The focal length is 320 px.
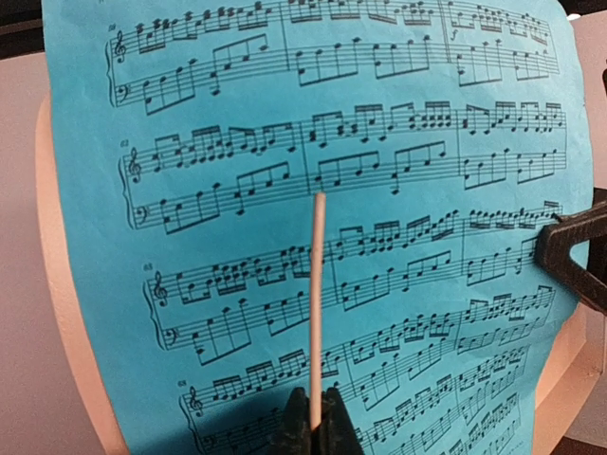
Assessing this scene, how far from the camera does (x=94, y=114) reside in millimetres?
85

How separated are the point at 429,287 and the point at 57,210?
13.9cm

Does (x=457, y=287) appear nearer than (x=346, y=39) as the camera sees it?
No

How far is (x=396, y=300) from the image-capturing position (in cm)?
11.7

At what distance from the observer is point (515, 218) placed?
0.11 meters

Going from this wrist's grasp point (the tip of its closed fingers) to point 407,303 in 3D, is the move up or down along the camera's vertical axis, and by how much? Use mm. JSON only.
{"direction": "up", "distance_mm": 27}

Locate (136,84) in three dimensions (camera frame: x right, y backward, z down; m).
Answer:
(-0.058, -0.086, -0.050)

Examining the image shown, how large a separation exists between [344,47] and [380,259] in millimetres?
73

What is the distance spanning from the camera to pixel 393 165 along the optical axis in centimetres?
10.3

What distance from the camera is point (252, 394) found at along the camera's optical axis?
10.1 centimetres

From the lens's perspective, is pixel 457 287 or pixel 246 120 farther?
pixel 457 287

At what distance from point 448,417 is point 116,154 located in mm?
185

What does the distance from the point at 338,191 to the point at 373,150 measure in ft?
0.06

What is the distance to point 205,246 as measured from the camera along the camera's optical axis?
0.09 m

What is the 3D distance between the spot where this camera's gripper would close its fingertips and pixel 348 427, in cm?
2.6

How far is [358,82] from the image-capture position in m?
0.09

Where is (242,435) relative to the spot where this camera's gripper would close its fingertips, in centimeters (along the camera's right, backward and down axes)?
(-2.7, -0.7, 2.0)

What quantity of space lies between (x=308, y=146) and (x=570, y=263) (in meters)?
0.12

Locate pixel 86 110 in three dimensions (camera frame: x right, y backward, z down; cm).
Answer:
(-7.6, -8.4, -4.3)

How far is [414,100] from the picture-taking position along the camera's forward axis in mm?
97

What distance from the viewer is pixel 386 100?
97mm

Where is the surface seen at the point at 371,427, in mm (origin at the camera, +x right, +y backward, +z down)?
(25, -117, 80)

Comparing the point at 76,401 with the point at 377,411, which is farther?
the point at 377,411

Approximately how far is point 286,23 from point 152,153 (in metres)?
0.06

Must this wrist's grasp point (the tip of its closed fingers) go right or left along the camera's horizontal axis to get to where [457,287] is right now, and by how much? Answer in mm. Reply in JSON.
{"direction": "right", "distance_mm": 58}
